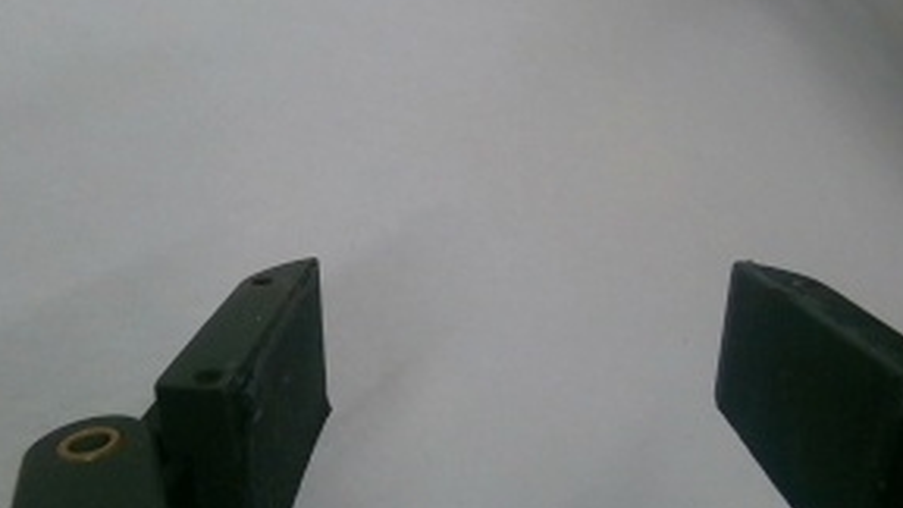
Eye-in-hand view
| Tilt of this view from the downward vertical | 37° |
